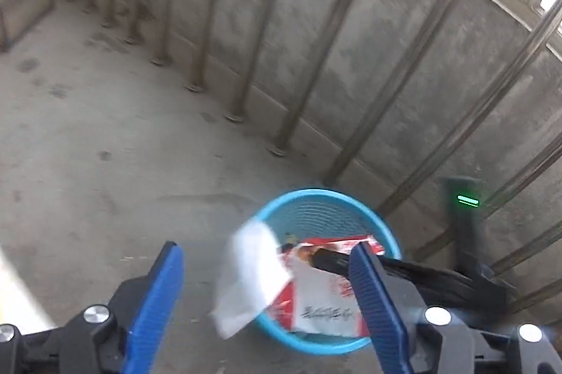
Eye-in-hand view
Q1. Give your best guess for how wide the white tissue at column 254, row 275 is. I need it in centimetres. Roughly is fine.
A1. 12 centimeters

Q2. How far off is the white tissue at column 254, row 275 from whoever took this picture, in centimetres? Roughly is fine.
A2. 41 centimeters

